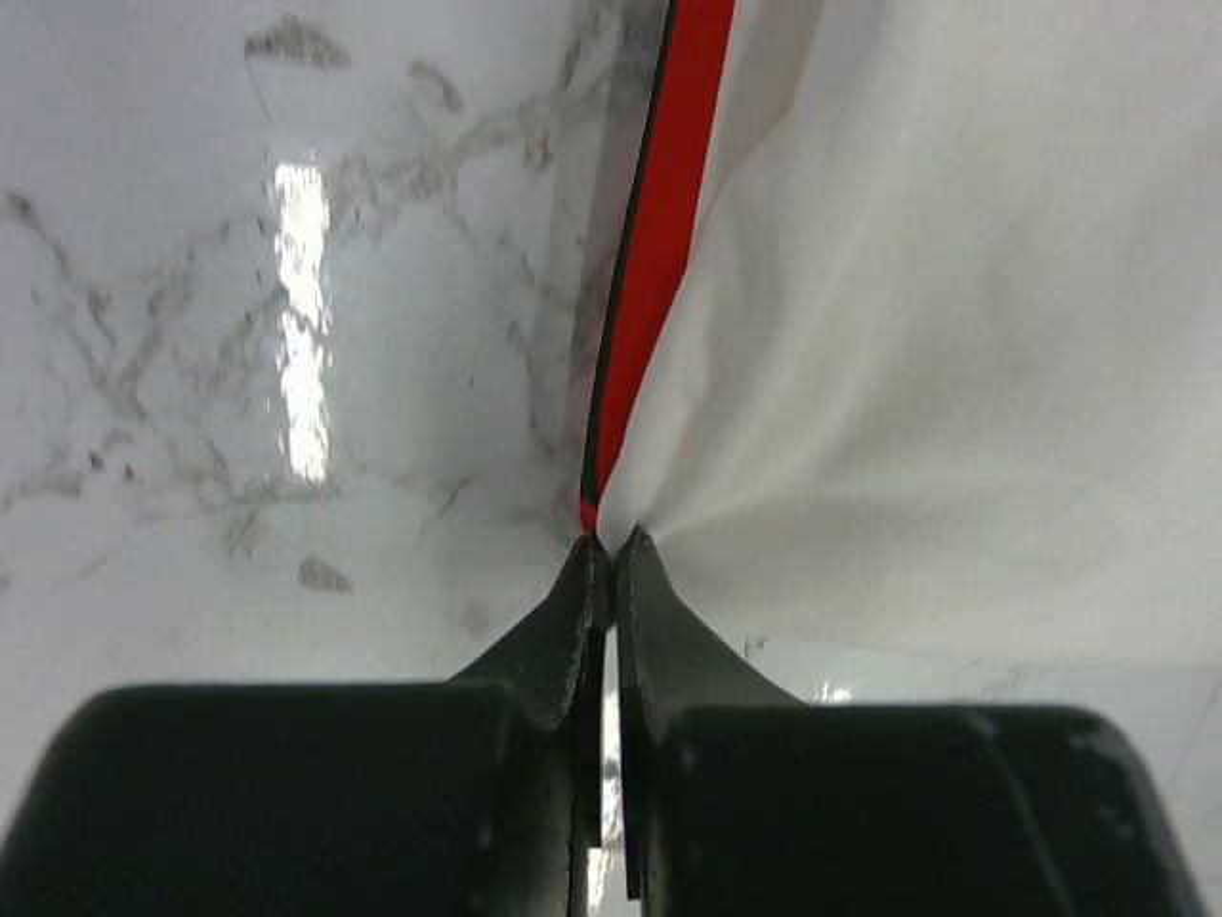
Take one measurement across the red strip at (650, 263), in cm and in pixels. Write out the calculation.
Real size ≈ 1.2 cm
Edge pixels: (619, 257), (685, 270)
Size in pixels = sqrt((685 - 619)^2 + (270 - 257)^2) = 67 px
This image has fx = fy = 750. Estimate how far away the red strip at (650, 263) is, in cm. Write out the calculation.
Depth = focal length * real size / size in pixels = 750 * 1.2 / 67 = 13.4 cm
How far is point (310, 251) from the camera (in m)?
0.12
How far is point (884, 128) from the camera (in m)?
0.13
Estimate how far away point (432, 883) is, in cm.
2.9
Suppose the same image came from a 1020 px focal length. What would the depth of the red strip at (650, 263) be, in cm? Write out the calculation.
Depth = focal length * real size / size in pixels = 1020 * 1.2 / 67 = 18.3 cm
